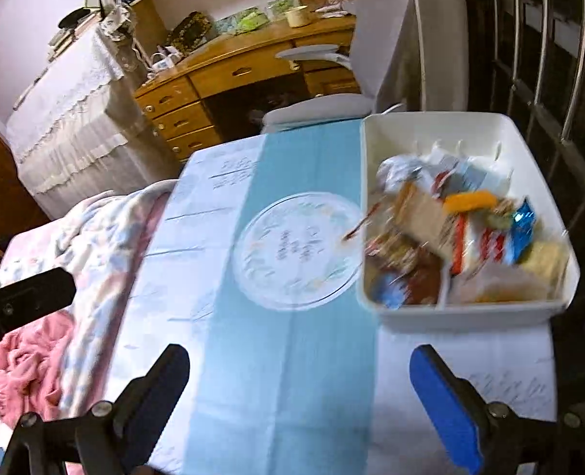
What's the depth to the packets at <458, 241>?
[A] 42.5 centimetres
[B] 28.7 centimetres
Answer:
B
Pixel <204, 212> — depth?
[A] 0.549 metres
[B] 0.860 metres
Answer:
A
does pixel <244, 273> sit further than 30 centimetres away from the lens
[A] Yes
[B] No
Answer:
A
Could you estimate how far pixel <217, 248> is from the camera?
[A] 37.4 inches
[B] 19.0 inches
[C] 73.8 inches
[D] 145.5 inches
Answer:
B
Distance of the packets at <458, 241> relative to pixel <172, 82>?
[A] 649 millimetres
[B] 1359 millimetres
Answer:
B
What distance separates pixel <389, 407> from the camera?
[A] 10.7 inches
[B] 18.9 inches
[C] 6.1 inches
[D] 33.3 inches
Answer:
A
